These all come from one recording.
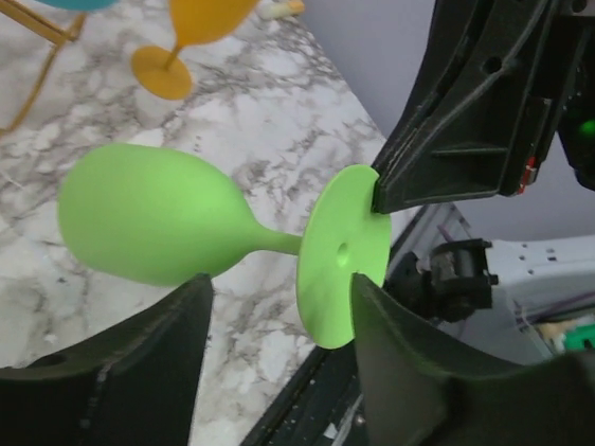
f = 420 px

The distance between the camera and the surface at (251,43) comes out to 0.629 m.
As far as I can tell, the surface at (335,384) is 0.471 m from the camera.
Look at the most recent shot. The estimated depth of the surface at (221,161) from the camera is 0.498 m.
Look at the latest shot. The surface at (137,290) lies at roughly 0.374 m from the camera.
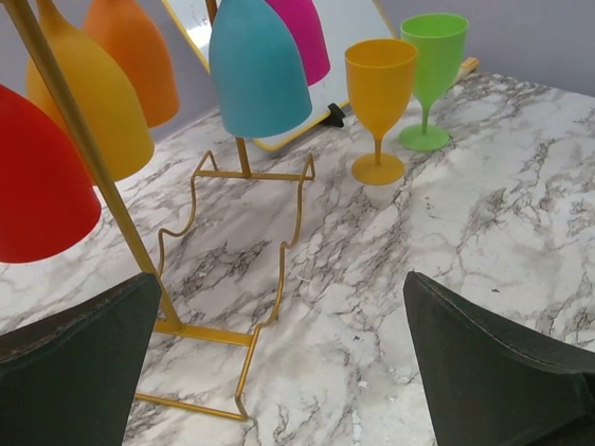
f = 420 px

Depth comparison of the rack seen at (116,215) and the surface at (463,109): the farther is the surface at (463,109).
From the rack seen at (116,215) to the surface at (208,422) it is 0.201 m.
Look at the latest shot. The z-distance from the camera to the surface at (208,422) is 0.359 m.
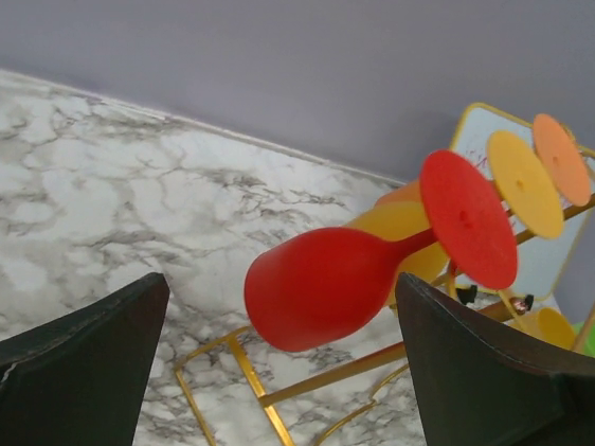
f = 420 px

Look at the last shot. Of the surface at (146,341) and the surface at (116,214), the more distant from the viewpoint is the surface at (116,214).
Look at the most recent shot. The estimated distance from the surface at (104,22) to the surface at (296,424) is 0.510 m.
